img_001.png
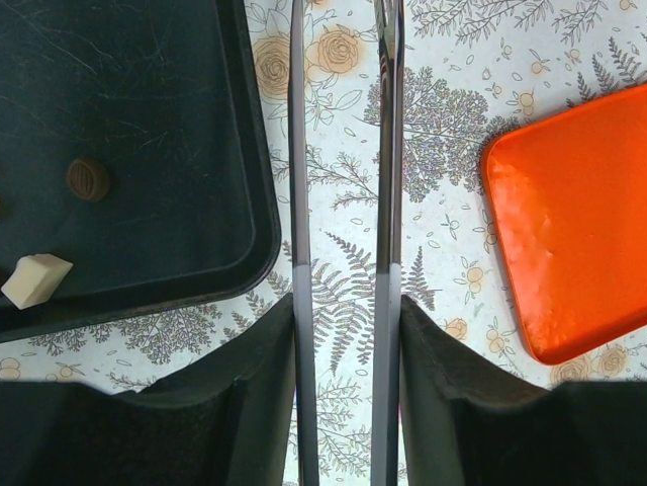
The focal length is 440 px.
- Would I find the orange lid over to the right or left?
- right
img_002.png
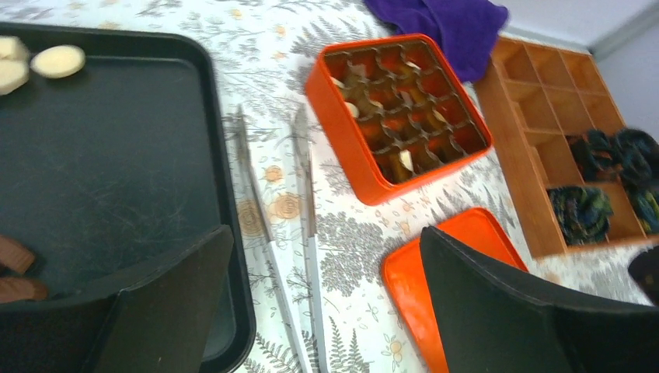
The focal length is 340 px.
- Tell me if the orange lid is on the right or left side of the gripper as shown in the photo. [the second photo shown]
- right
